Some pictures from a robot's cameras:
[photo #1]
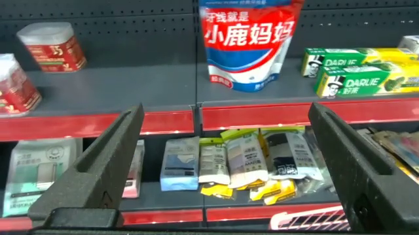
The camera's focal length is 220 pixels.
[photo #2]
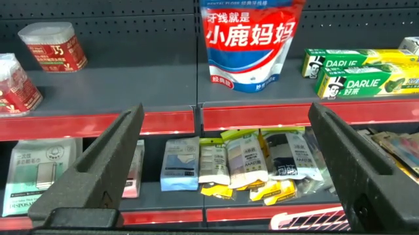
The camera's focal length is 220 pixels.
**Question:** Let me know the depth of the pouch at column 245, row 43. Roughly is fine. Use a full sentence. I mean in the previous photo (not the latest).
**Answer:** The camera sees the pouch at column 245, row 43 at a depth of 33 centimetres.

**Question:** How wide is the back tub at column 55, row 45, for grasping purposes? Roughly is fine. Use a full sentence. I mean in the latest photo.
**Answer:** A grasp on the back tub at column 55, row 45 requires a jaw opening of about 9 centimetres.

